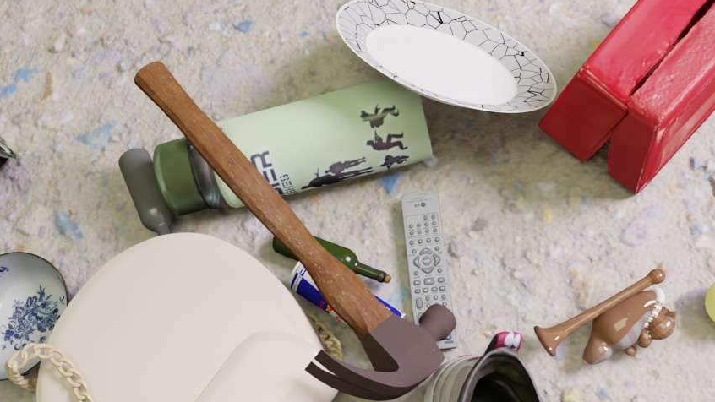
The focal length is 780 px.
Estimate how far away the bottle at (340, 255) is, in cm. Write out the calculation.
Opposite edges: (271, 243), (388, 274)
True size across the view ~ 10.1 cm
Size in the image = sqrt((388 - 271)**2 + (274 - 243)**2) = 121 px
Depth = focal length * true size / size in the image = 780 * 10.1 / 121 = 65.1 cm
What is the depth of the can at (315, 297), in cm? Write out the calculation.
Opposite edges: (292, 270), (402, 317)
True size across the view ~ 9.6 cm
Size in the image = sqrt((402 - 292)**2 + (317 - 270)**2) = 120 px
Depth = focal length * true size / size in the image = 780 * 9.6 / 120 = 62.4 cm
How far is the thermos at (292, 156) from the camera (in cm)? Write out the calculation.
Opposite edges: (157, 182), (425, 115)
True size across the view ~ 23.4 cm
Size in the image = sqrt((425 - 157)**2 + (182 - 115)**2) = 276 px
Depth = focal length * true size / size in the image = 780 * 23.4 / 276 = 66.1 cm
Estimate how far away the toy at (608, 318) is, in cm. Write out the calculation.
Opposite edges: (536, 336), (666, 273)
True size across the view ~ 10.7 cm
Size in the image = sqrt((666 - 536)**2 + (336 - 273)**2) = 144 px
Depth = focal length * true size / size in the image = 780 * 10.7 / 144 = 58.0 cm
